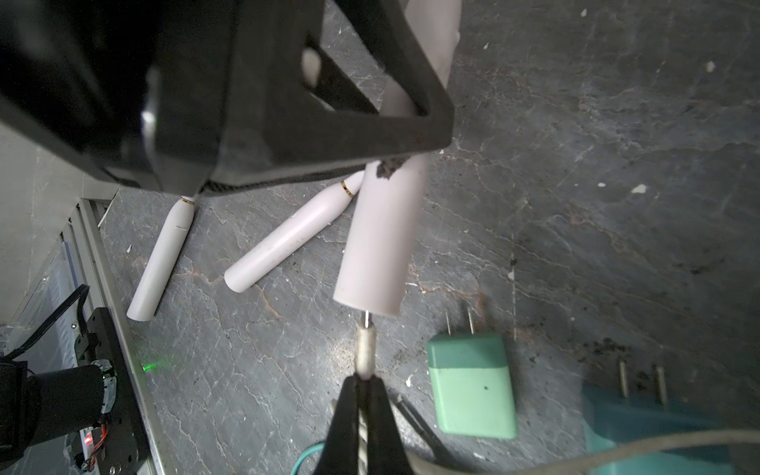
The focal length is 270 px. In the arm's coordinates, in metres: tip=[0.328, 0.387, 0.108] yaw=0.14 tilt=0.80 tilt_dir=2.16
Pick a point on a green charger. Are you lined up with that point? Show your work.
Green charger: at (471, 380)
Spot straight below the gripper: (367, 389)
Gap right in the image ≈ 0.030 m
Gap up in the image ≈ -0.008 m, after correcting for the viewing angle (in raw pixels, the point is above the landing spot)
Image right, in the arm's axes = (cos(yaw), sin(yaw)) = (cos(0.14), sin(0.14)) = (0.990, 0.140)
Image up, in the arm's axes = (-sin(yaw), cos(yaw)) = (-0.140, 0.990)
Move = gap right × image right + gap up × image up = 0.030 × (0.990, 0.140) + (-0.008) × (-0.140, 0.990) = (0.031, -0.004) m
New position = tip + move = (0.328, 0.387) + (0.031, -0.004) = (0.359, 0.383) m
Distance to move = √(0.031² + (-0.004)²) = 0.031 m
Lined up (within 0.02 m)? 0.031 ≥ 0.02, so no
